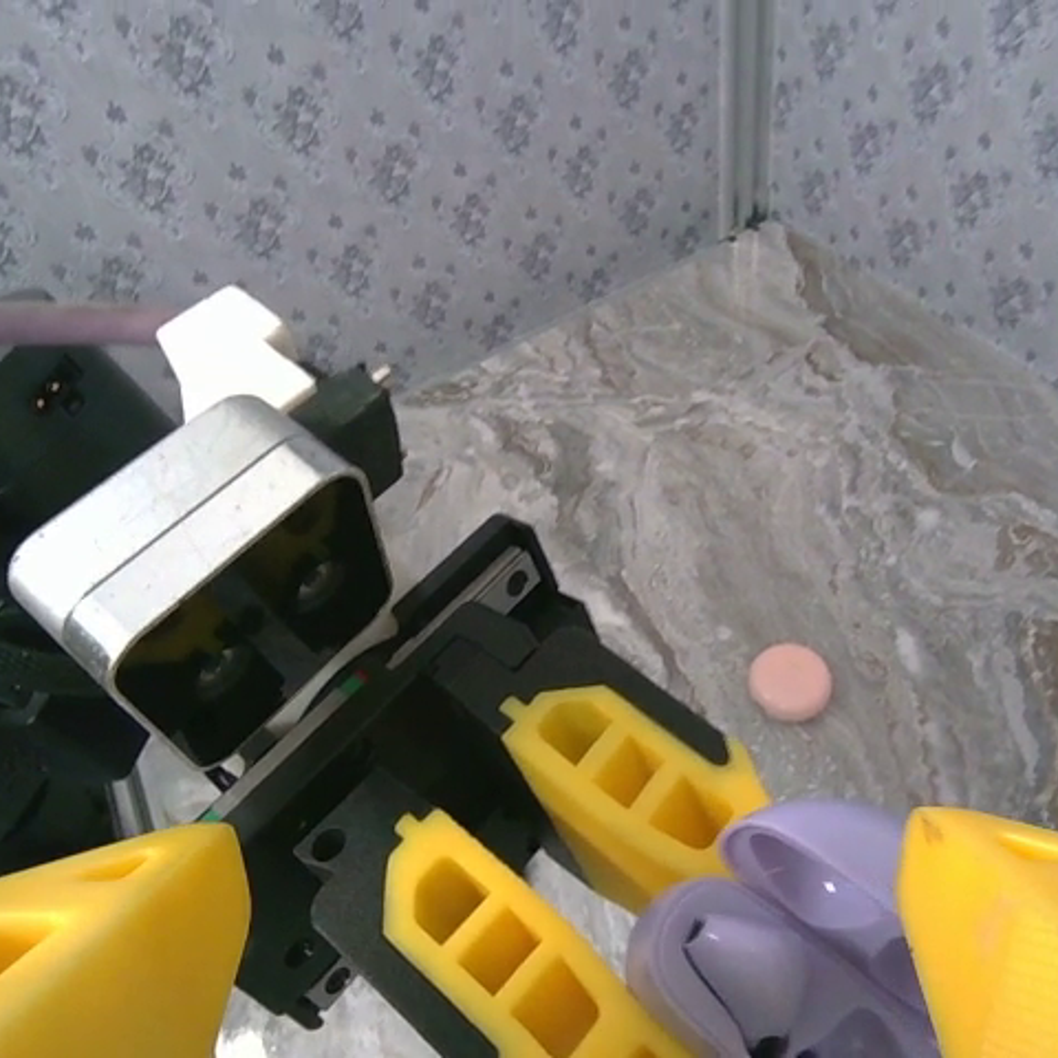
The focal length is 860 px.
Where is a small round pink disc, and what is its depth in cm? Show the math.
Location: (790, 677)
Endpoints: (762, 652), (819, 710)
Apparent size = √((819 − 762)² + (710 − 652)²) = 81 px
True size ≈ 4.8 cm
Distance from the camera = focal length × true size / apparent size = 860 × 4.8 / 81 = 51.0 cm
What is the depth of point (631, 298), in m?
0.816
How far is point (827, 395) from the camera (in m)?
0.695
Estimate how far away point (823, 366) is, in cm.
71.8
